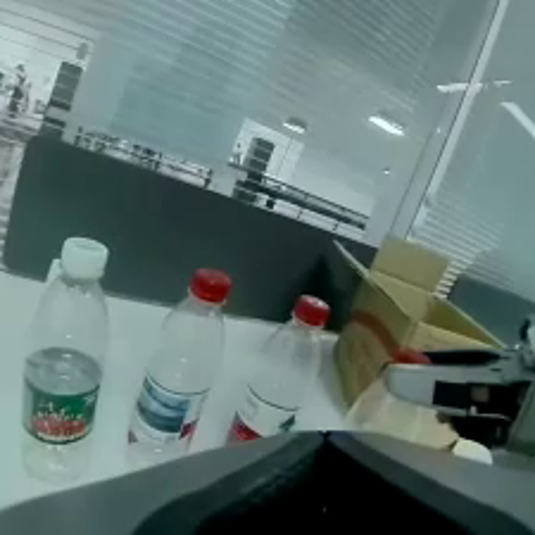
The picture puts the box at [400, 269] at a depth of 31 inches.
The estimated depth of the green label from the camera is 9 inches.
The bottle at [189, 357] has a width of 2 inches.
